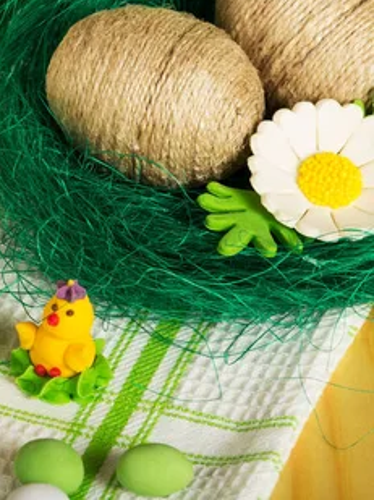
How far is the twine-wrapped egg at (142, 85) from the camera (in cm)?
73.7
